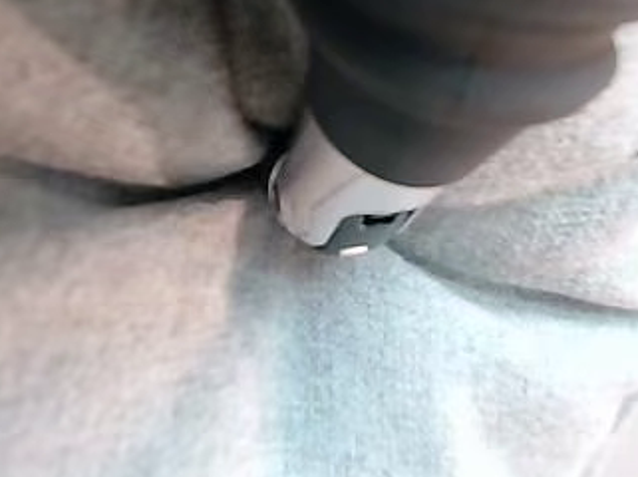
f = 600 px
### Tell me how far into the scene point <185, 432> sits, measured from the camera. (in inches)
Roughly 3.8in.

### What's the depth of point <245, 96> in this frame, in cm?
Approximately 9.8cm.

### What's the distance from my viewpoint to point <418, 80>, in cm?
Roughly 6.6cm.

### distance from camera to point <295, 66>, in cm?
It's roughly 9.2cm from the lens.

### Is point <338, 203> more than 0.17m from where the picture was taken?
Nope.

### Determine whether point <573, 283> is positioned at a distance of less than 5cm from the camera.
Nope.

